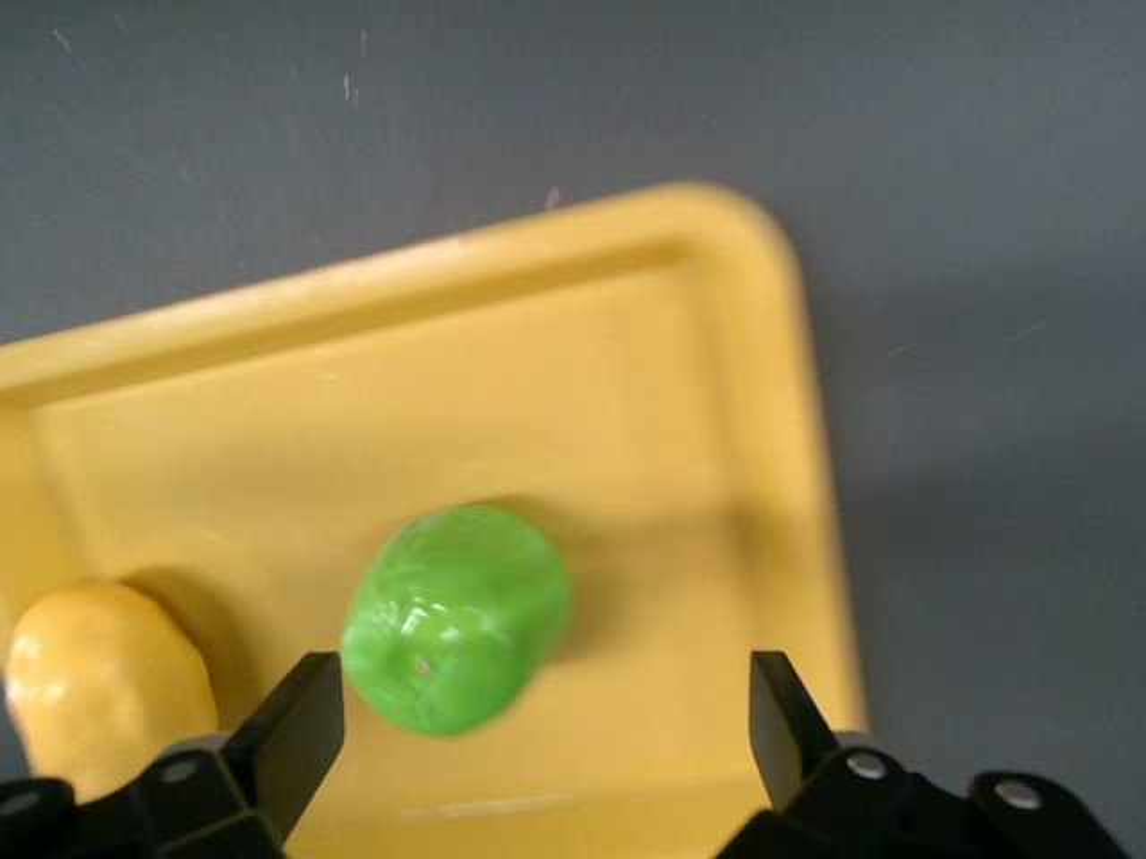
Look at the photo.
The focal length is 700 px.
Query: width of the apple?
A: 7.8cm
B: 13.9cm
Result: A: 7.8cm
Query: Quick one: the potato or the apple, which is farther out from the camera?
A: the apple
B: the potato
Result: B: the potato
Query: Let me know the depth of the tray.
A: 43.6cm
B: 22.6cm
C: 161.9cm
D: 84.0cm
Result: B: 22.6cm
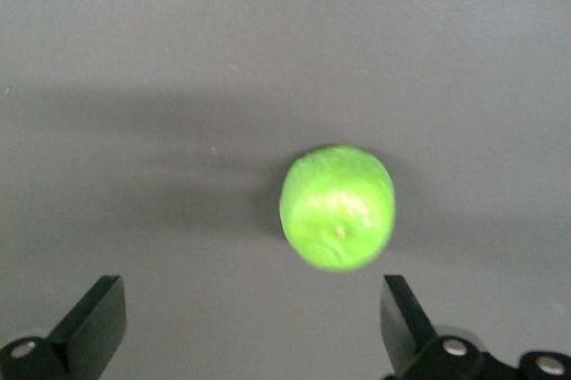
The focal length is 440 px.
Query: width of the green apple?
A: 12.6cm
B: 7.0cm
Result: B: 7.0cm
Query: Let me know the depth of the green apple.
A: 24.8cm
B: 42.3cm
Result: A: 24.8cm
